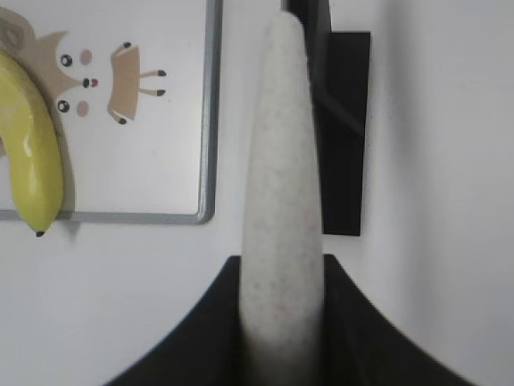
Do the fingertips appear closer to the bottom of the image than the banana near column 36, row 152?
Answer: yes
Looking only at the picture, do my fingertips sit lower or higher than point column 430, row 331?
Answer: higher
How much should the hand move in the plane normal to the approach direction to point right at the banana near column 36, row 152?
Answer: 18.3 centimetres to the left, 3.3 centimetres down
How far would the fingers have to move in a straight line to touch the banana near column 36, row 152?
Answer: approx. 29.1 centimetres
